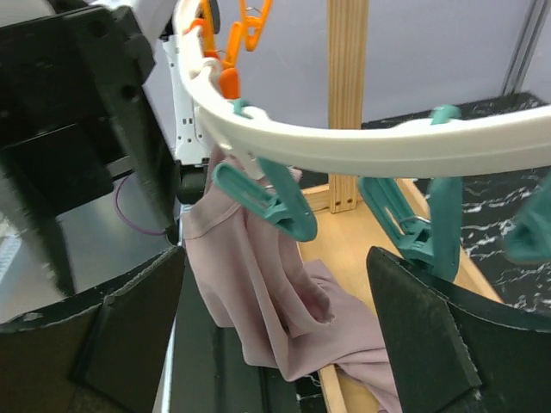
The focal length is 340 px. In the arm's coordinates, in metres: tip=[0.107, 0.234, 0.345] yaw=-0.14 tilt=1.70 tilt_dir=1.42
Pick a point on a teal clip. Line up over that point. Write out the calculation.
Teal clip: pixel (278, 212)
Spot straight below the gripper: (274, 254)
Offset right in the image ≈ 0.005 m
Offset up in the image ≈ 0.003 m
Image right, in the arm's axes = (cos(yaw), sin(yaw)) = (cos(-0.14), sin(-0.14)) = (0.990, -0.140)
Image up, in the arm's axes = (-sin(yaw), cos(yaw)) = (0.140, 0.990)
Move = offset right * image right + offset up * image up = 0.005 * (0.990, -0.140) + 0.003 * (0.140, 0.990) = (0.005, 0.002) m
New position = tip + move = (0.107, 0.234) + (0.005, 0.002) = (0.112, 0.236) m
Distance to move = sqrt(0.005^2 + 0.002^2) = 0.005 m
Already lined up (within 0.02 m)? 0.005 < 0.02, so yes
